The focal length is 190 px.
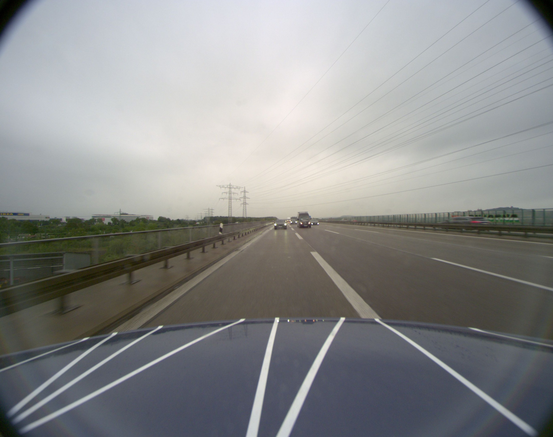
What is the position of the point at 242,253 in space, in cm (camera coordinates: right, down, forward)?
(-175, 163, 970)

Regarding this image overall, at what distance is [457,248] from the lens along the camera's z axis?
32.3 feet

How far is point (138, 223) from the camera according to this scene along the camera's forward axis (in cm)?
4201

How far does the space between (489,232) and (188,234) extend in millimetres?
18632

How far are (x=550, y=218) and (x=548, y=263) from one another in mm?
31445

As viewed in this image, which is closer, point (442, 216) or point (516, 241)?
point (516, 241)

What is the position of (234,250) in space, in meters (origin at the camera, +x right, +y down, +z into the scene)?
(-2.25, 1.54, 10.05)

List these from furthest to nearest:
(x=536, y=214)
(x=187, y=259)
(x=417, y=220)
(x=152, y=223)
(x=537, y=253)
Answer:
(x=417, y=220)
(x=152, y=223)
(x=536, y=214)
(x=537, y=253)
(x=187, y=259)

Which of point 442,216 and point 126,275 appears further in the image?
point 442,216

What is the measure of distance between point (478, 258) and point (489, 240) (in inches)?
293

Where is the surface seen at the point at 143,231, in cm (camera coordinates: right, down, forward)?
(-2889, 233, 4199)

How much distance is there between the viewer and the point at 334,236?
17810 mm

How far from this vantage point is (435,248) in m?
10.00

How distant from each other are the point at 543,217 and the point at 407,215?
1120 inches

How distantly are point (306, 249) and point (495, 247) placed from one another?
954 cm

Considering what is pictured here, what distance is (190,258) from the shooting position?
764 centimetres

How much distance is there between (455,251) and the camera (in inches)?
355

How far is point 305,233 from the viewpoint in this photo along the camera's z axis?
70.0ft

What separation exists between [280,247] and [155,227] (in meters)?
42.8

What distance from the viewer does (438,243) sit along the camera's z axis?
11.7m

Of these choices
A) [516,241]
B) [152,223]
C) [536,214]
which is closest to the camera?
[516,241]

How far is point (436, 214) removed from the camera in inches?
1710

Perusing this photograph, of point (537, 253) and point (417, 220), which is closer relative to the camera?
point (537, 253)
